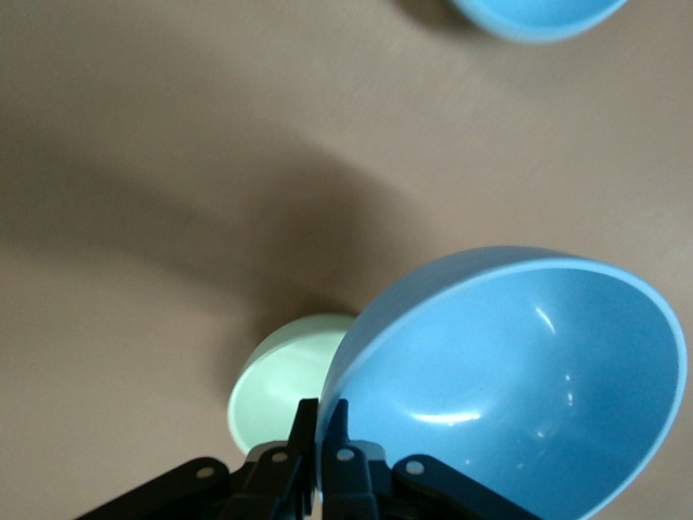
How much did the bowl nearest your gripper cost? Can't tell from the photo.
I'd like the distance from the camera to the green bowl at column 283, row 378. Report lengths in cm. 31.5 cm
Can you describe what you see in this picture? A black gripper is at the rim of a tilted, shiny blue bowl, with a pale green bowl behind it and part of another blue bowl at the top edge, all over a plain beige surface.
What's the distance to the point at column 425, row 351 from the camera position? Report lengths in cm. 18.0 cm
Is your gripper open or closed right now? My gripper looks nearly closed, with its fingertips close together around the rim of a bowl.
